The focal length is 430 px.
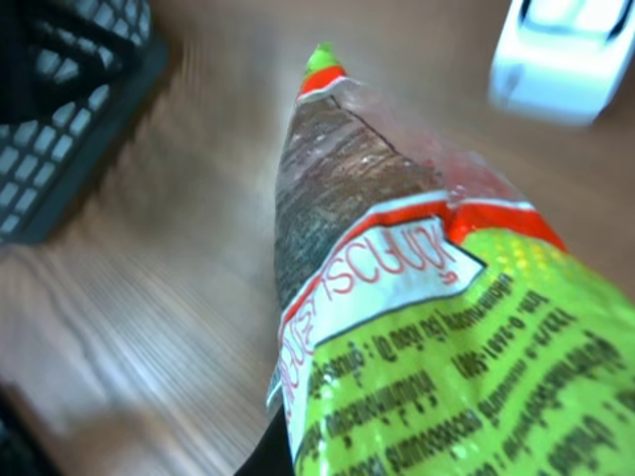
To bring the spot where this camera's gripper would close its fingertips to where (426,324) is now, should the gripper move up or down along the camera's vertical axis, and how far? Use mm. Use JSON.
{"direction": "up", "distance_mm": 20}

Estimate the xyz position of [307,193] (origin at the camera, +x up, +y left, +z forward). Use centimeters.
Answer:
(1.0, 0.2, 10.0)

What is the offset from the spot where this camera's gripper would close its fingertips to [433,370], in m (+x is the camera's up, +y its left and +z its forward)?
(0.013, -0.015, -0.027)

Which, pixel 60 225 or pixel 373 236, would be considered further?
pixel 60 225

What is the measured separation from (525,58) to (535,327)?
315 millimetres

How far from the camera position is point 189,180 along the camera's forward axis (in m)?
0.48

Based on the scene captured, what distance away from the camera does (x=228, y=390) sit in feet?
1.33

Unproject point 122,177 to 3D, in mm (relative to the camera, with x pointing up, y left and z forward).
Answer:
(72, 233, 521)

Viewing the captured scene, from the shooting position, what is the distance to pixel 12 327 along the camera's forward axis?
528 millimetres

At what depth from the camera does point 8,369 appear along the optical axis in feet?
1.69

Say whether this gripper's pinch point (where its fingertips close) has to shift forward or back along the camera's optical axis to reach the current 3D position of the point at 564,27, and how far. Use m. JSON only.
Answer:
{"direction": "forward", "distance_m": 0.204}

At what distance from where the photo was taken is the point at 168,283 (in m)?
0.46

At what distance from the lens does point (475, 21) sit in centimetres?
40.1

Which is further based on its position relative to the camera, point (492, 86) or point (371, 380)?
point (492, 86)

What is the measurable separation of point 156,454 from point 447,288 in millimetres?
431

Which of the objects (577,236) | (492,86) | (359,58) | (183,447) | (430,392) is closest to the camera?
(430,392)

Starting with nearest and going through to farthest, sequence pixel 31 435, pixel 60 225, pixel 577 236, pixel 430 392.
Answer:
pixel 430 392 < pixel 577 236 < pixel 31 435 < pixel 60 225

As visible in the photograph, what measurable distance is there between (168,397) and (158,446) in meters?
0.05

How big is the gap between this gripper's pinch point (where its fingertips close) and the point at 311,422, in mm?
29

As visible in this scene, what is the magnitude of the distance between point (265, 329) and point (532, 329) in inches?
14.02

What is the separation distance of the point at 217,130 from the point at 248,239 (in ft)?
0.46

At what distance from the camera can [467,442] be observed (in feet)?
0.20

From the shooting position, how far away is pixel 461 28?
1.330ft

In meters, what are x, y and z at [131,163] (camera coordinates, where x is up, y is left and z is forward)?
(0.090, 0.222, 0.522)

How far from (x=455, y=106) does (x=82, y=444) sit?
1.648ft

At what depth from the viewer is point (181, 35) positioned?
21.49 inches

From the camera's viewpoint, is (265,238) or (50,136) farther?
(50,136)
